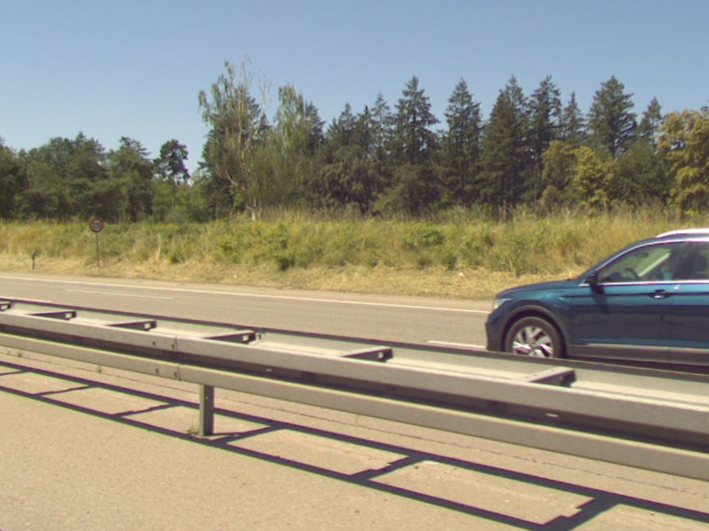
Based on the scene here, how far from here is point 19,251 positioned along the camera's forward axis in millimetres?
52224

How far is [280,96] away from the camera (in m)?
70.9

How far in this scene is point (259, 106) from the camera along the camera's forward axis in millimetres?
71072

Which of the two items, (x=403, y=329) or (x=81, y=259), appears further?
(x=81, y=259)

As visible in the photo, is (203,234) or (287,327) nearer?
(287,327)

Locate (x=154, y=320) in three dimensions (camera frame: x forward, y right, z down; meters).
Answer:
(16.67, -3.88, 1.03)

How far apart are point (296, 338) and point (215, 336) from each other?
1372mm

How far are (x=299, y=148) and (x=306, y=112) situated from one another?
363cm

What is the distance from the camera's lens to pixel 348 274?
32521mm

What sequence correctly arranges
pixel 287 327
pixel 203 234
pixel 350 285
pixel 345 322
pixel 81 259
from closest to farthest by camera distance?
1. pixel 287 327
2. pixel 345 322
3. pixel 350 285
4. pixel 203 234
5. pixel 81 259

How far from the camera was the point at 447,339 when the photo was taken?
1377cm

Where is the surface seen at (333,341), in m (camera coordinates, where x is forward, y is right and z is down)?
(13.12, -0.32, 1.12)

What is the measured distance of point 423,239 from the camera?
32.3m

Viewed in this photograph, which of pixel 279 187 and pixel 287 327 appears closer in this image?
pixel 287 327

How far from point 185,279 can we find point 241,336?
24.8m

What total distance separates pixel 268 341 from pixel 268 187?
185ft

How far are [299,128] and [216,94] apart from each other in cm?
705

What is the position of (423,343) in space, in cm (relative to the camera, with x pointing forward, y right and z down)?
(1299, 105, 114)

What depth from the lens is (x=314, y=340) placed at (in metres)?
13.1

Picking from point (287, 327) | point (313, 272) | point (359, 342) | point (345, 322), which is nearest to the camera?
point (359, 342)

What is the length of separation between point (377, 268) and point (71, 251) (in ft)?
73.2

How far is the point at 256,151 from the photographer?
243 feet

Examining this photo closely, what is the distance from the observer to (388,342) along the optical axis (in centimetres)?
1326
